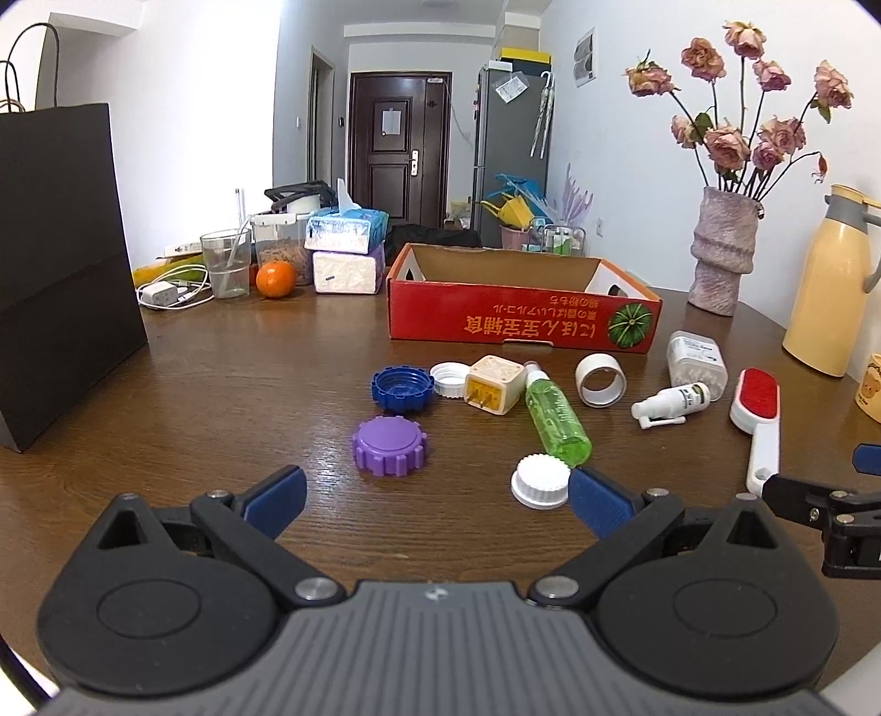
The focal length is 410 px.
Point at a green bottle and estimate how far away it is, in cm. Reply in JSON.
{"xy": [558, 426], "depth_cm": 28.6}
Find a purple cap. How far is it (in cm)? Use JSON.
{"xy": [386, 446], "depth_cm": 27.4}
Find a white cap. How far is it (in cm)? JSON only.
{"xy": [539, 481], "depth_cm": 25.1}
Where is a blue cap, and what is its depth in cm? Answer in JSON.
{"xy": [399, 389], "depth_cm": 35.8}
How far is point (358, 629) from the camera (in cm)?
4.9
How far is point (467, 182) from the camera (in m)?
4.41
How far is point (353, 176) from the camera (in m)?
4.40
